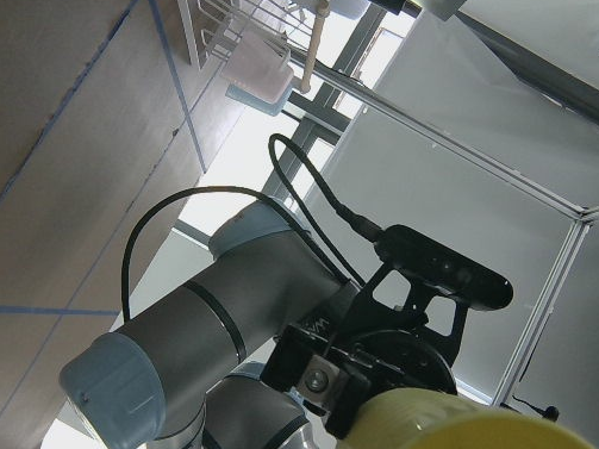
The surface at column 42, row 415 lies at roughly 44.5 in from the camera.
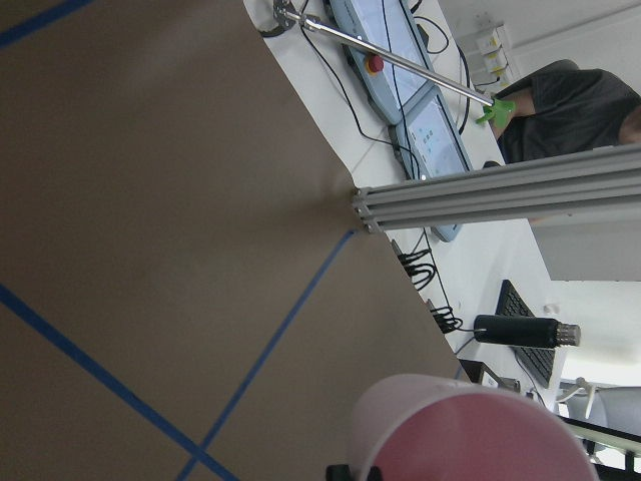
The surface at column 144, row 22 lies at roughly 18.0 in from the camera.
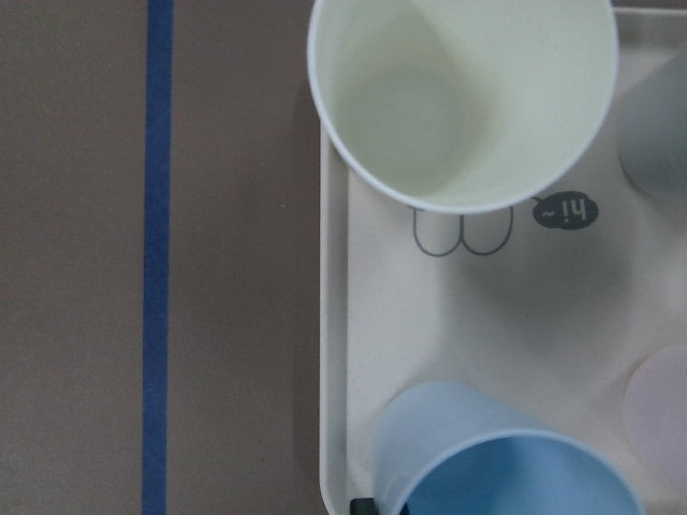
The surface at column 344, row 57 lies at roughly 6.5 in from the camera.
